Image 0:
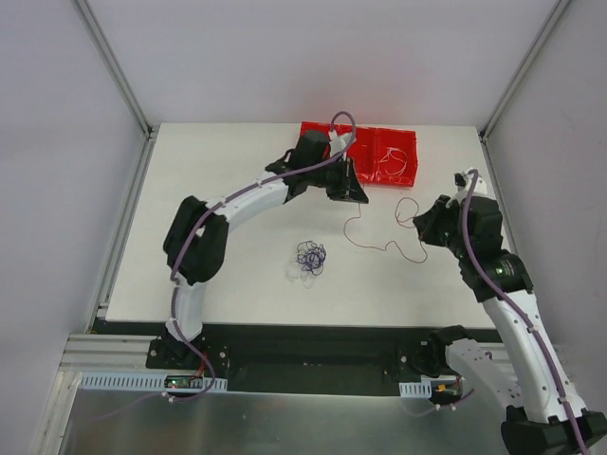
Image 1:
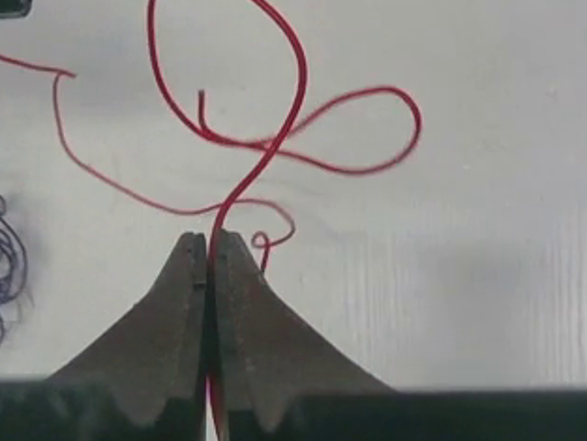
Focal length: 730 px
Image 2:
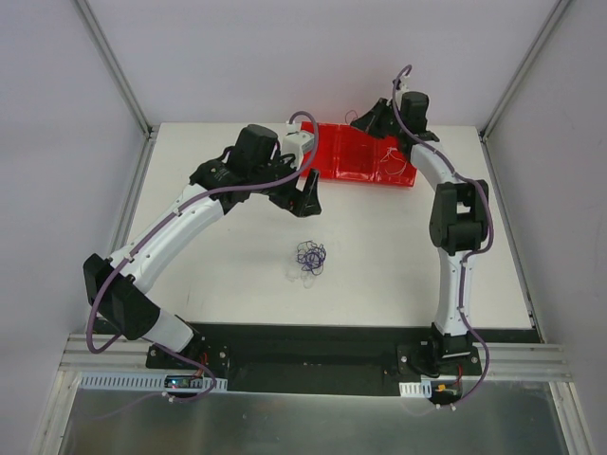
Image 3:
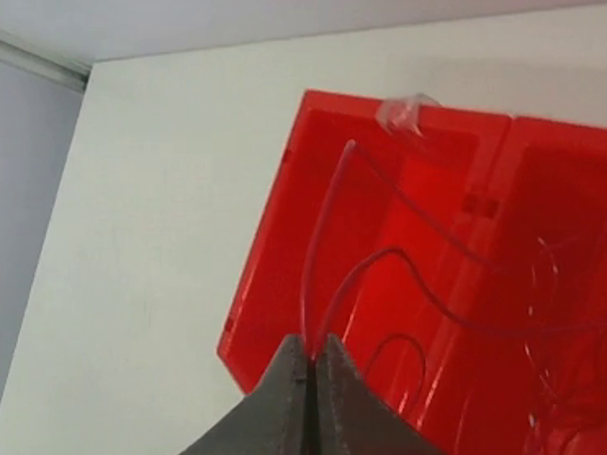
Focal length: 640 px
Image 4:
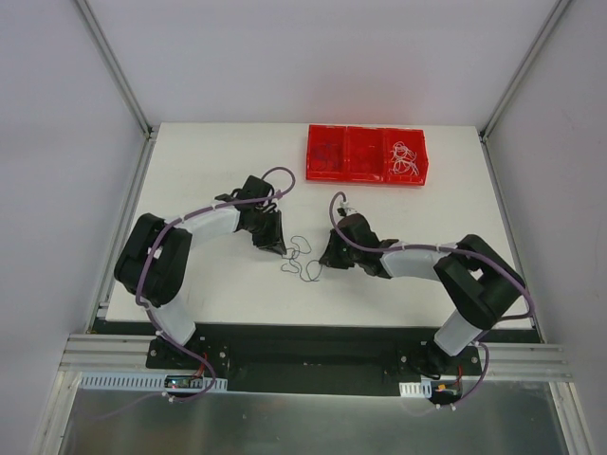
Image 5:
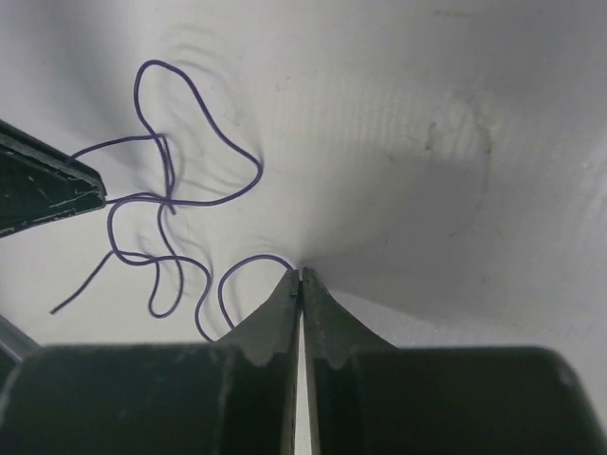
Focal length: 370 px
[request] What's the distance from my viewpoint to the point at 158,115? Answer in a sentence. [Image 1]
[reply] The estimated depth of the point at 158,115 from the camera is 16.0 in.
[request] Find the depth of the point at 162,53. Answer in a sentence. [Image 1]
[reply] The range from the camera to the point at 162,53 is 16.1 in.
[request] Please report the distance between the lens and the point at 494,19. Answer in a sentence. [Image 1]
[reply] The camera's distance to the point at 494,19 comes out to 14.3 in.
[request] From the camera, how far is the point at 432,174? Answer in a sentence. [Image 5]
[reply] Measured from the camera, the point at 432,174 is 4.6 in away.
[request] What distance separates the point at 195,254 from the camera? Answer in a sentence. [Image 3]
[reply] From where the picture was taken, the point at 195,254 is about 19.6 in away.
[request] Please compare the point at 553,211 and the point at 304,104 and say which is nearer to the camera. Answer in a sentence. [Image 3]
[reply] The point at 553,211 and the point at 304,104 differ in depth, and the closer of them is the point at 553,211.
